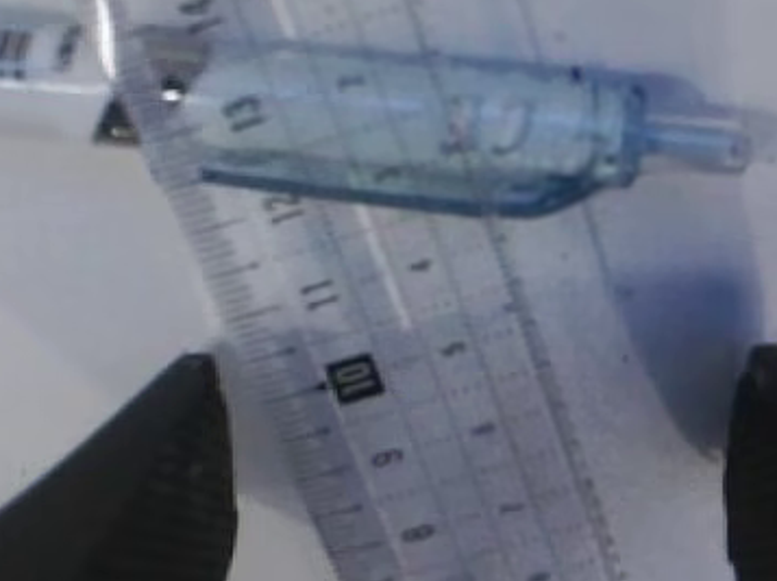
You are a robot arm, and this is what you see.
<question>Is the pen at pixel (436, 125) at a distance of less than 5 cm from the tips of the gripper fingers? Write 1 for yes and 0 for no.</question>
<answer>1</answer>
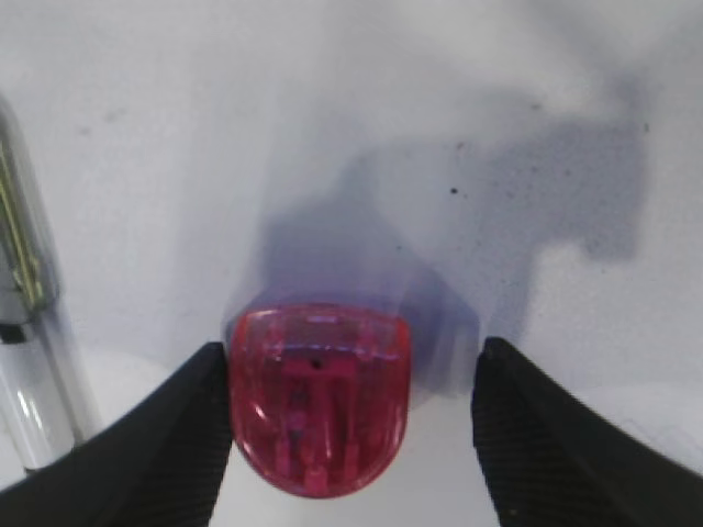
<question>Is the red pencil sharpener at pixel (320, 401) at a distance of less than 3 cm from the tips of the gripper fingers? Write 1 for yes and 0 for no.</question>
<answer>1</answer>
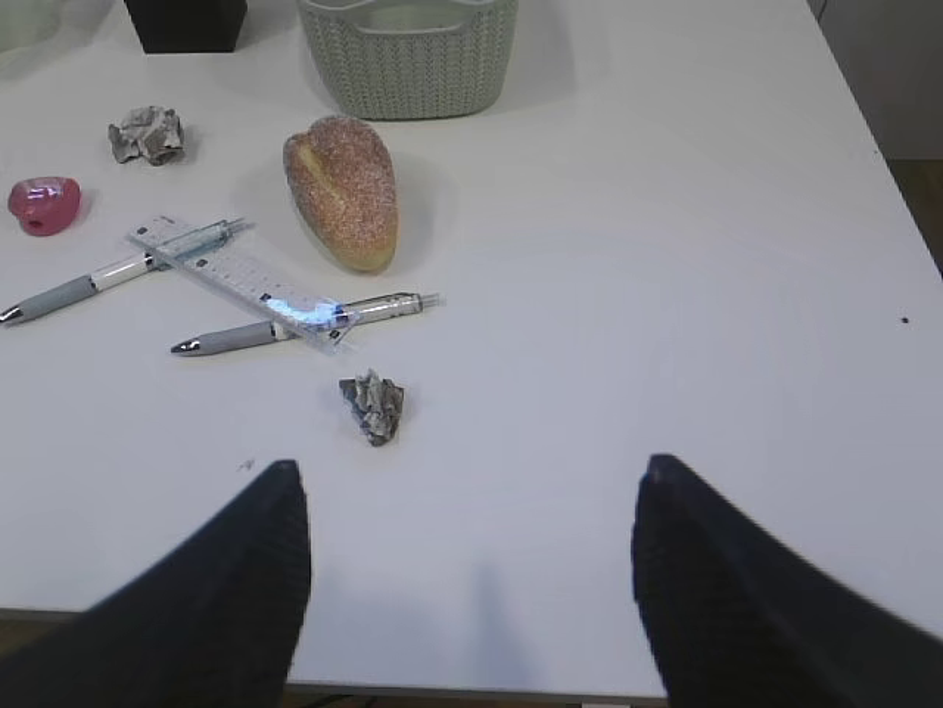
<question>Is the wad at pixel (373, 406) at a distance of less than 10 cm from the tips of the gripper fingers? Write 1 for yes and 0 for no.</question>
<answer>0</answer>
